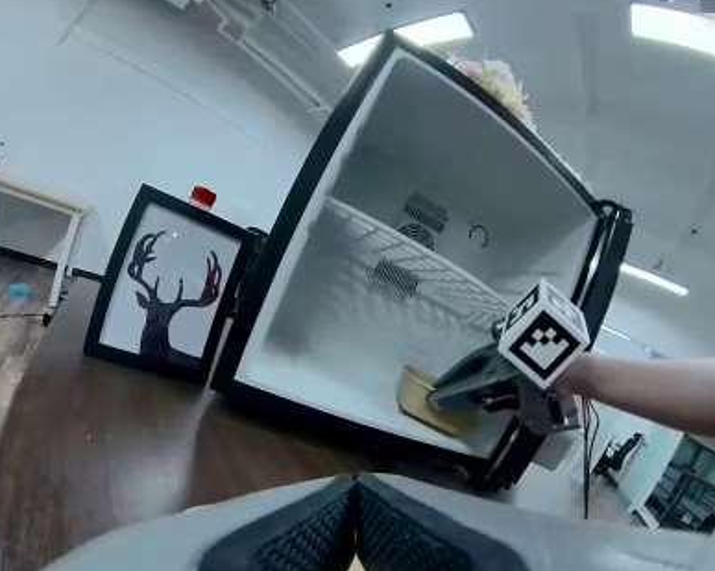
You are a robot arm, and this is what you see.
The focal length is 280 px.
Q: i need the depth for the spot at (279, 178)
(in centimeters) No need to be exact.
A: roughly 335cm
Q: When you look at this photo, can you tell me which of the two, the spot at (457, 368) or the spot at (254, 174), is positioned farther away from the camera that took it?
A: the spot at (254, 174)
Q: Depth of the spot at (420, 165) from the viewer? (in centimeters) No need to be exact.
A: roughly 49cm
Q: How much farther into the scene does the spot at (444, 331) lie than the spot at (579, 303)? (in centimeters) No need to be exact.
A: roughly 20cm
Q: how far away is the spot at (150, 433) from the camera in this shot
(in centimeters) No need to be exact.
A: roughly 19cm
